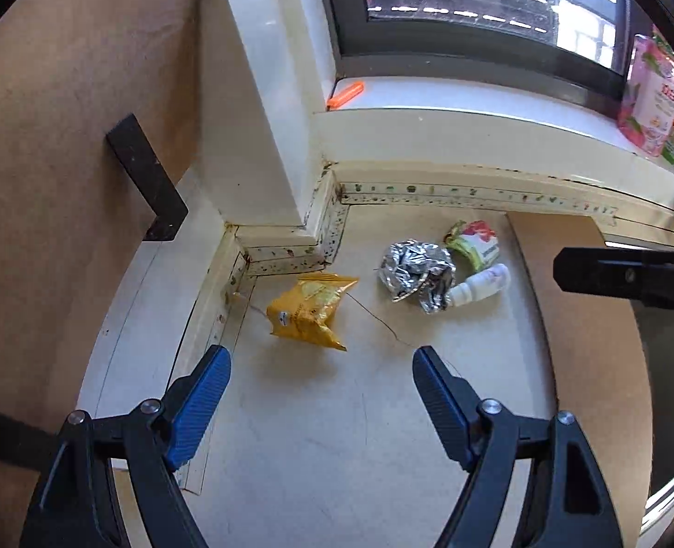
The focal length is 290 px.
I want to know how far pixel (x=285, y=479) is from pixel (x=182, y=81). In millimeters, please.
355 mm
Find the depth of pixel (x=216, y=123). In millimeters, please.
208 mm
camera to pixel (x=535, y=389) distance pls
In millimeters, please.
222 mm
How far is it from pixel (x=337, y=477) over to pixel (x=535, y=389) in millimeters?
214 mm
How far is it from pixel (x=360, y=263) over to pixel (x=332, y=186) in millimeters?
103 mm
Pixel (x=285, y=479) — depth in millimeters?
224 mm
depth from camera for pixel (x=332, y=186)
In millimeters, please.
351 mm
